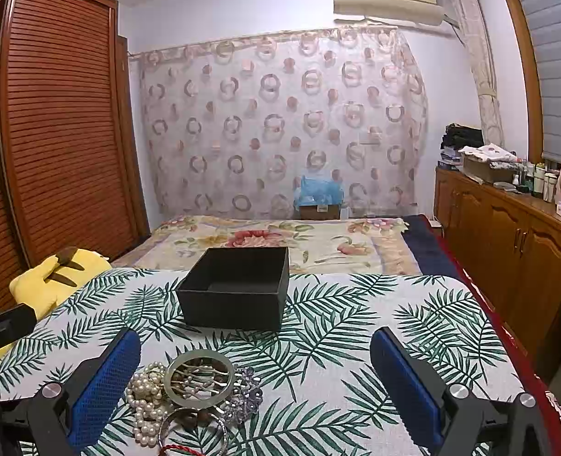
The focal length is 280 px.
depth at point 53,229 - 822 mm
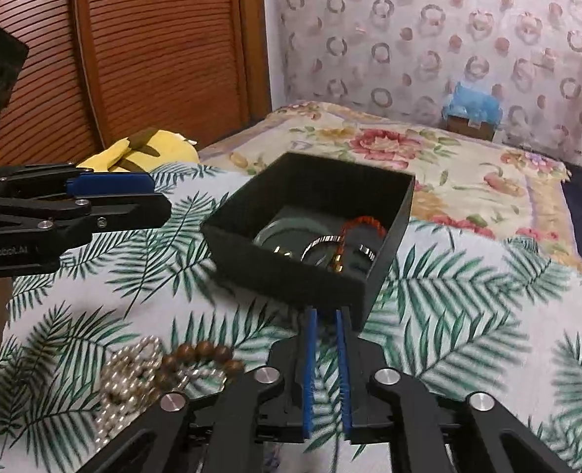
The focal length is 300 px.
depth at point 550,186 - 793 mm
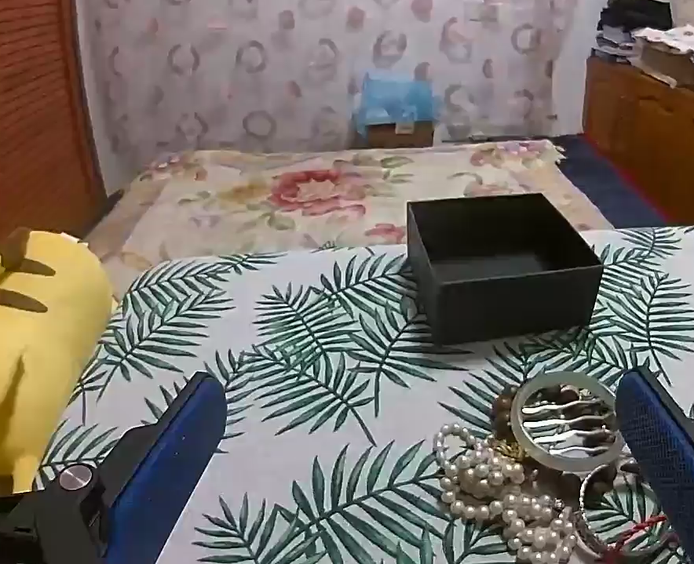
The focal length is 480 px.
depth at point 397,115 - 2024 mm
